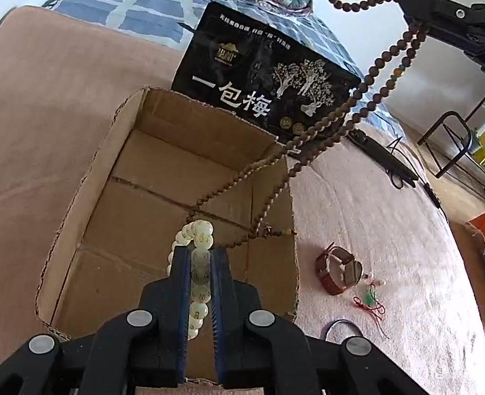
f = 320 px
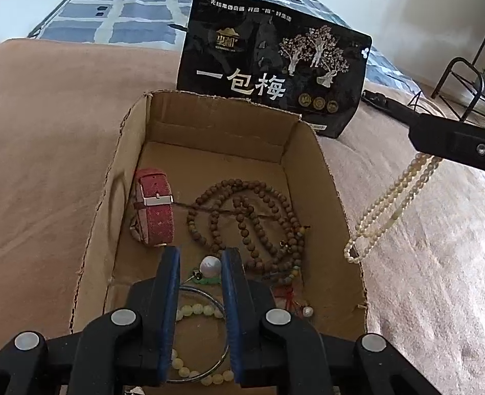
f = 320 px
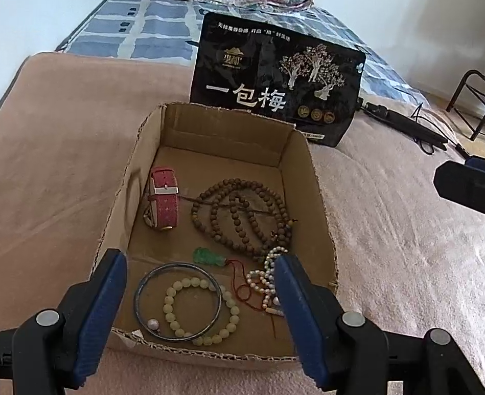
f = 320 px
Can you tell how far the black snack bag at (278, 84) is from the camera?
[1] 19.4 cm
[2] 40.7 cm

[2]

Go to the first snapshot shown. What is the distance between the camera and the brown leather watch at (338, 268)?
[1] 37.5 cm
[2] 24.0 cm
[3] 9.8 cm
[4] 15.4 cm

[1]

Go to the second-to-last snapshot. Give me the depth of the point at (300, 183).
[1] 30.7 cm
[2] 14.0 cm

[1]

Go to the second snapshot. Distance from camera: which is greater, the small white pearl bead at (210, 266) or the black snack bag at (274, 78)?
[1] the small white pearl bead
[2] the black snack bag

[2]

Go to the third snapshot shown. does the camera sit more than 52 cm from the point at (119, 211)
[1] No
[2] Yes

[1]

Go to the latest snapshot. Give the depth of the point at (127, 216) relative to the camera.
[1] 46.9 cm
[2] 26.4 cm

[2]

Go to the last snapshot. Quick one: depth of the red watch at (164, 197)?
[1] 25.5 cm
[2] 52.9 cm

[1]

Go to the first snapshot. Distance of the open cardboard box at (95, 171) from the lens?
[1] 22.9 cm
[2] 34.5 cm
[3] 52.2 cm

[1]

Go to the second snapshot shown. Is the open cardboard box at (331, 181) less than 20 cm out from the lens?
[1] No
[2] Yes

[1]

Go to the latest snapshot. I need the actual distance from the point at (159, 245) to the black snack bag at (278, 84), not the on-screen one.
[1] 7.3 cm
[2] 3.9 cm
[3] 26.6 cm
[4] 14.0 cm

[3]

